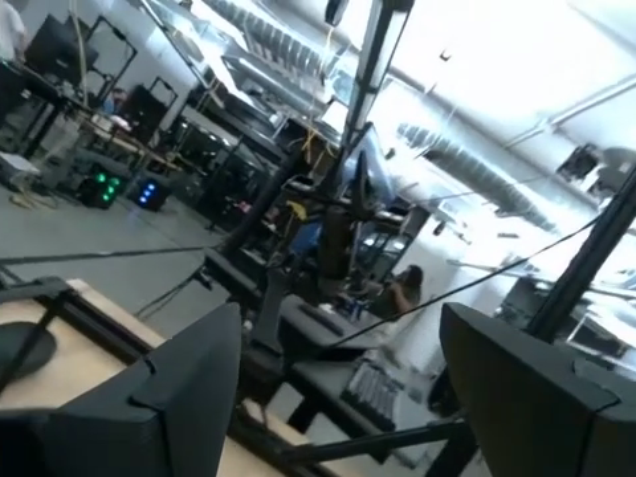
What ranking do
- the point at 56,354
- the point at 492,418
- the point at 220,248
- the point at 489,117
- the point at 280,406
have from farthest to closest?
the point at 489,117
the point at 220,248
the point at 280,406
the point at 56,354
the point at 492,418

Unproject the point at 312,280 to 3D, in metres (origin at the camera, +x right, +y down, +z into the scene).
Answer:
(-0.010, 0.067, 0.695)

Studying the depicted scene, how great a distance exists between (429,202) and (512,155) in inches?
40.37

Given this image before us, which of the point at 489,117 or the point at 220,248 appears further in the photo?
the point at 489,117

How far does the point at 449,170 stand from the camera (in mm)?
5140

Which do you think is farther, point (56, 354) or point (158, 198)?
point (158, 198)

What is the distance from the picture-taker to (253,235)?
132.3 cm

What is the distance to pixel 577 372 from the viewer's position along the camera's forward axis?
70mm

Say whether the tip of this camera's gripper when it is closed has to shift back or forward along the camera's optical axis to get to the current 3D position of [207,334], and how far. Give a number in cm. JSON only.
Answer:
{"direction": "back", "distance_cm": 2.6}

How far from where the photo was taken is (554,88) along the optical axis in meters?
3.784

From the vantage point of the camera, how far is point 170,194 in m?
5.244

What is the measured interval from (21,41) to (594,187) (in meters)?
5.921

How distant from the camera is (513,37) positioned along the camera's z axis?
3533 millimetres

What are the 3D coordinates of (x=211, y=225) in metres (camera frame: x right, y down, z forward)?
(-1.344, -0.158, 5.352)

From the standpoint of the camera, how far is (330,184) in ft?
1.983

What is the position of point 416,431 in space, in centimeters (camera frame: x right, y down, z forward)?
(16.3, 32.0, 71.2)

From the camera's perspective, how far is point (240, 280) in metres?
1.215

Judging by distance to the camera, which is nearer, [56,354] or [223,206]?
[56,354]

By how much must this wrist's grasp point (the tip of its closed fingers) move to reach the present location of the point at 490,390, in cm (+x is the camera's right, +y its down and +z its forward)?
(2.8, 1.0, -2.5)

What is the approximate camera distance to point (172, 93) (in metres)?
5.169

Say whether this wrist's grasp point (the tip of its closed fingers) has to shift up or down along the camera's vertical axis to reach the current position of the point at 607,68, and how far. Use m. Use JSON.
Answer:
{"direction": "up", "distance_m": 1.321}

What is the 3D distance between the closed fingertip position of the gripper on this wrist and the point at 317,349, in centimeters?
110.6

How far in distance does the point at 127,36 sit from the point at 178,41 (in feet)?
1.919

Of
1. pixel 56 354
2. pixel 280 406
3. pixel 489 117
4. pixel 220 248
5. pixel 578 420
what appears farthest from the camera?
pixel 489 117

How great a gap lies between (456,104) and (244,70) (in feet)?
8.581

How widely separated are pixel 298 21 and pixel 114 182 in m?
2.764

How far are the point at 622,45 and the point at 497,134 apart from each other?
5.580ft
